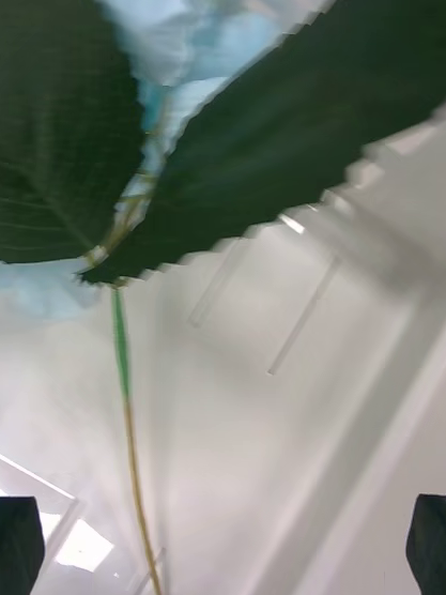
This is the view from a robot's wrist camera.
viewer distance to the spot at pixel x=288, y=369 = 9 inches
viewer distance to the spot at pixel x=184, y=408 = 8 inches
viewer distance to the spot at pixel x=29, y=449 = 8 inches
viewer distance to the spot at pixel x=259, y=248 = 9 inches
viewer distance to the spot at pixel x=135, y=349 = 8 inches
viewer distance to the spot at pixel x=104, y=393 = 8 inches
